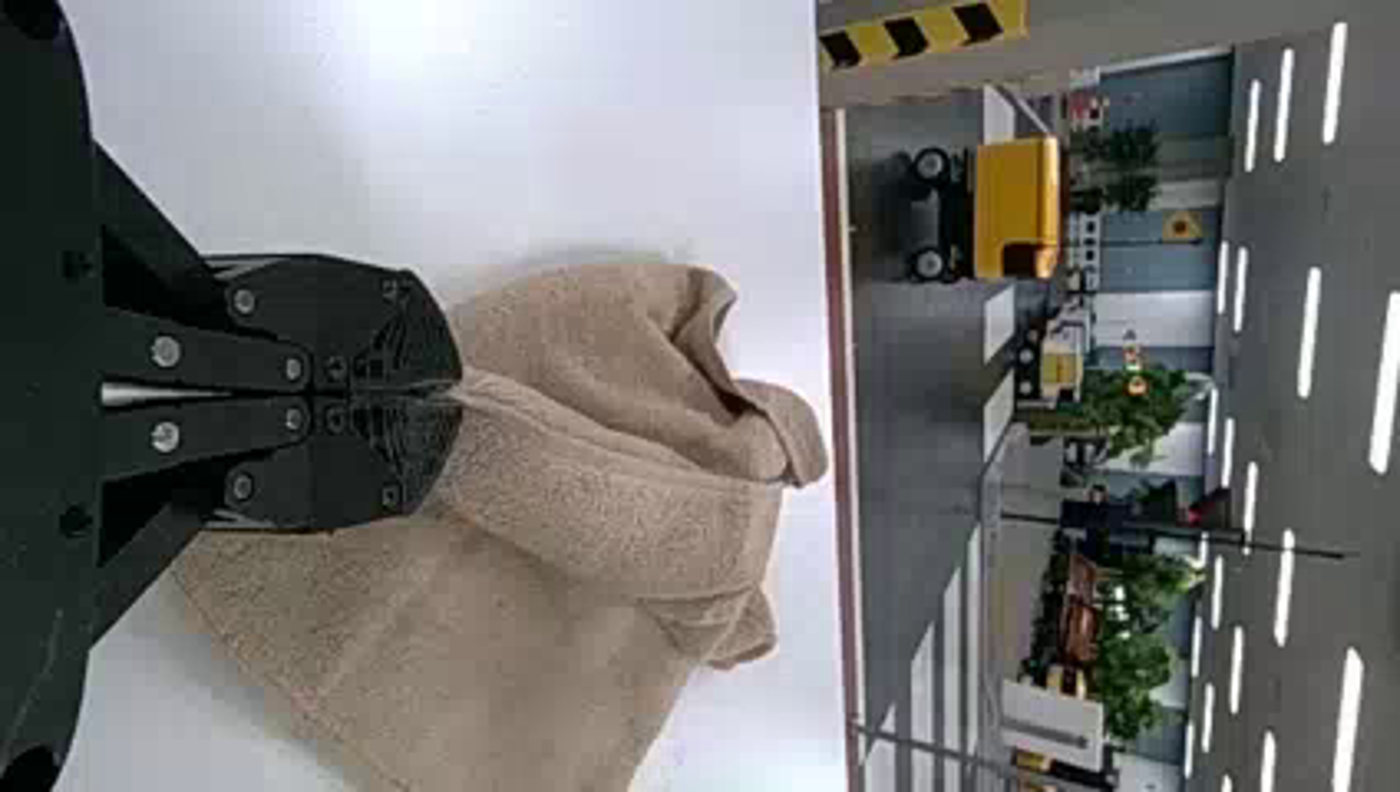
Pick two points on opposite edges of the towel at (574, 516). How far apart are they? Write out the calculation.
True size ≈ 23.4 cm
Edge pixels: (319, 748), (732, 373)
Size in pixels = √((732 − 319)² + (748 − 373)²) = 558 px
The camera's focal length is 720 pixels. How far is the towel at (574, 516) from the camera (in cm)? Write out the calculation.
Depth = focal length × true size / size in pixels = 720 × 23.4 / 558 = 30.2 cm
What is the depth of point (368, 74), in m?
0.250
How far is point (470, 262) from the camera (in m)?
0.292
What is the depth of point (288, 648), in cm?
23.6
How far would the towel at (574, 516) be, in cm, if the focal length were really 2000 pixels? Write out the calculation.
Depth = focal length × true size / size in pixels = 2000 × 23.4 / 558 = 83.9 cm
